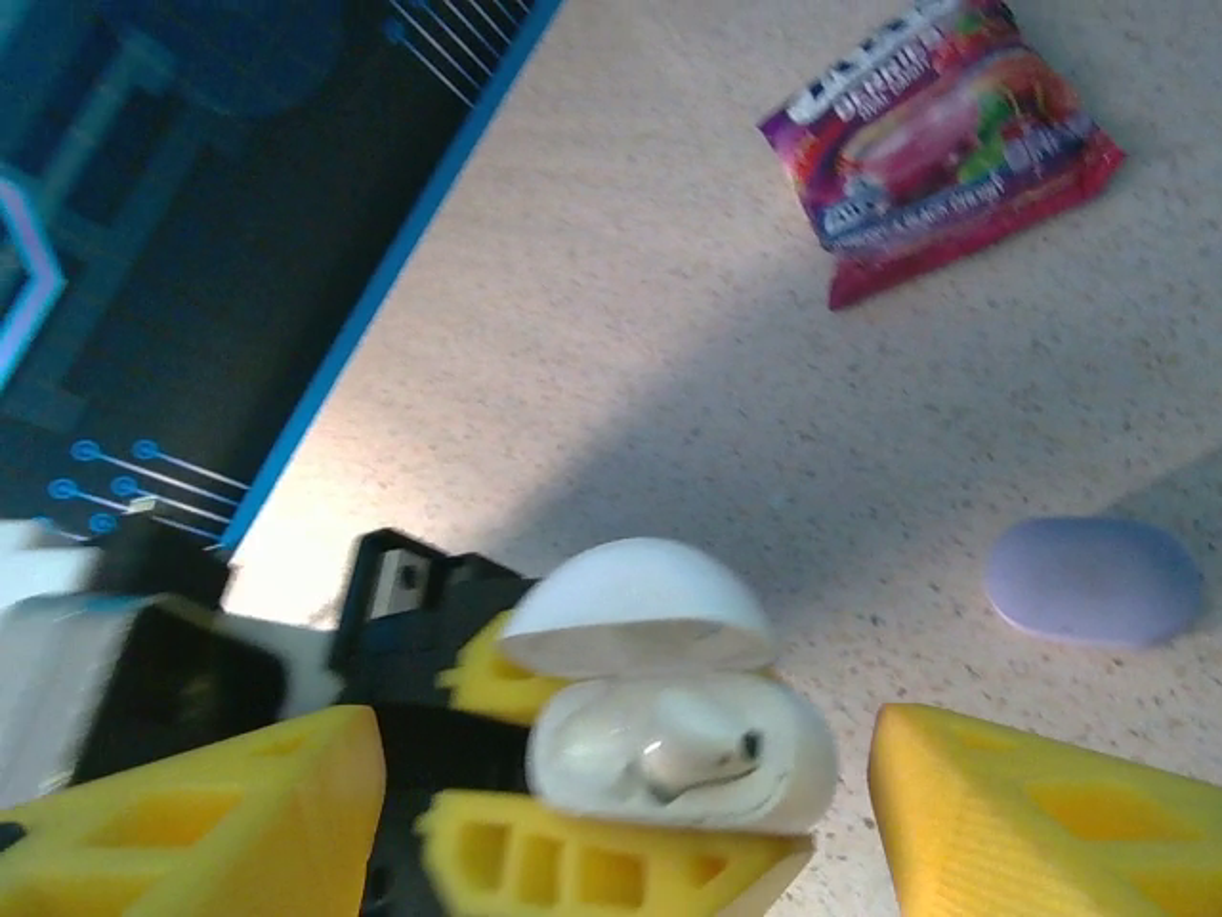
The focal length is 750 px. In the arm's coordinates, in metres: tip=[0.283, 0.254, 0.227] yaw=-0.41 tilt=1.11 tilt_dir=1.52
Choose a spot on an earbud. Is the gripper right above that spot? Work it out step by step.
Earbud: at (697, 744)
Spot straight below the gripper: (685, 759)
Gap right in the image ≈ 0.002 m
Gap up in the image ≈ 0.002 m
Image right, in the arm's axes = (cos(yaw), sin(yaw)) = (cos(-0.41), sin(-0.41)) = (0.917, -0.399)
Image up, in the arm's axes = (-sin(yaw), cos(yaw)) = (0.399, 0.917)
Move = gap right × image right + gap up × image up = 0.002 × (0.917, -0.399) + 0.002 × (0.399, 0.917) = (0.003, 0.001) m
Goal = tip + move = (0.283, 0.254) + (0.003, 0.001) = (0.286, 0.255) m
Length of the move = √(0.003² + 0.001²) = 0.003 m
Lined up (within 0.02 m)? 0.003 < 0.02, so yes
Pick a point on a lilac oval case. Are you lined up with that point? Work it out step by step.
Lilac oval case: at (1072, 581)
Spot straight below the gripper: (685, 759)
Gap right in the image ≈ 0.044 m
Gap up in the image ≈ 0.070 m
Image right, in the arm's axes = (cos(yaw), sin(yaw)) = (cos(-0.41), sin(-0.41)) = (0.917, -0.399)
Image up, in the arm's axes = (-sin(yaw), cos(yaw)) = (0.399, 0.917)
Move = gap right × image right + gap up × image up = 0.044 × (0.917, -0.399) + 0.070 × (0.399, 0.917) = (0.068, 0.047) m
Goal = tip + move = (0.283, 0.254) + (0.068, 0.047) = (0.351, 0.301) m
Length of the move = √(0.068² + 0.047²) = 0.083 m
Lined up (within 0.02 m)? 0.083 ≥ 0.02, so no
